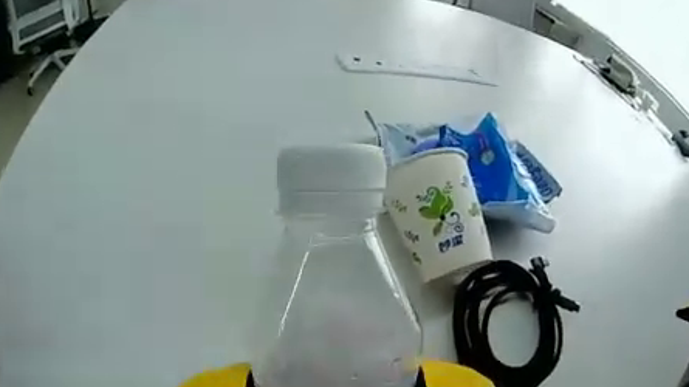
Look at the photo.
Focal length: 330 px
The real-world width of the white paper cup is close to 5.9 centimeters.
